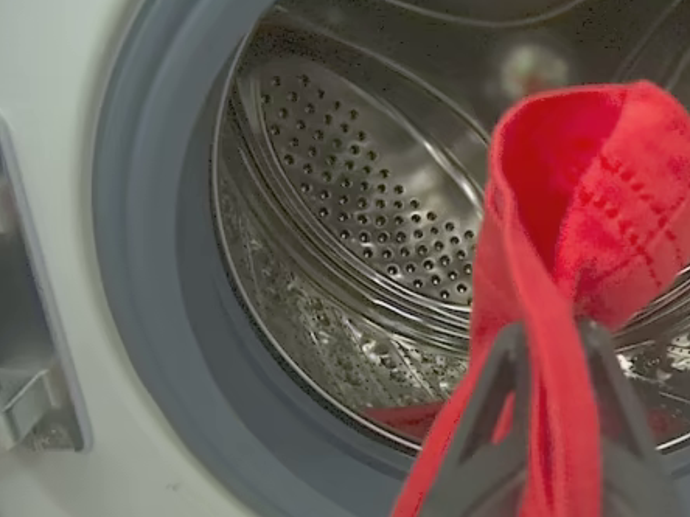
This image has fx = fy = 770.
Find the depth of pixel [81, 109]. A rough figure will do.

0.30 meters

So is pixel [140, 143] further from the camera than 0.13 meters, would you say?

Yep

Which is farther from the spot the photo was taken from, pixel [437, 103] or pixel [258, 402]?

Pixel [437, 103]

Tell me how far into the scene pixel [254, 444] sits, measured from the camera. A rough figure will do.

0.35 meters

Let me know the depth of pixel [137, 447]. A rough figure will do.

0.36 meters

Give me the range from the camera to pixel [134, 339]. A rough figure will do.

0.34 meters

Distance from pixel [258, 402] to pixel [137, 447]? A rough figure will do.

0.05 meters

